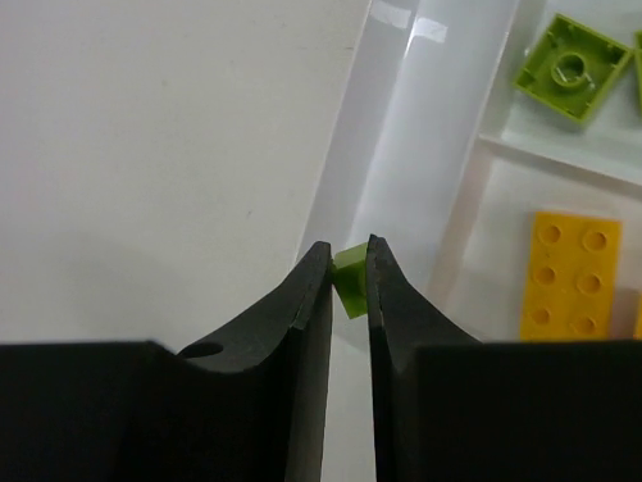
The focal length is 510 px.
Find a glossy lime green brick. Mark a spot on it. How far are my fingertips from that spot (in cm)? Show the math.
Where the fingertips would meet: pixel (351, 250), depth ≈ 14.9 cm
Glossy lime green brick: pixel (576, 64), depth ≈ 19.3 cm
Ahead = object depth − fingertip depth = 19.3 − 14.9 = 4.4 cm
Right of the fingertips ≈ 8.4 cm
Down from the fingertips ≈ -6.5 cm
Straight-line distance = √(ahead² + right² + down²) = √(4.4² + 8.4² + (-6.5)²) = 11.5 cm
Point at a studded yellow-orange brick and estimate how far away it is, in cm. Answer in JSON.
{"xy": [573, 260], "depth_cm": 19.1}
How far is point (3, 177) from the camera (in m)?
0.441
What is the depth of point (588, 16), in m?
0.208
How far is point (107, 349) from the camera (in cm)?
3.4
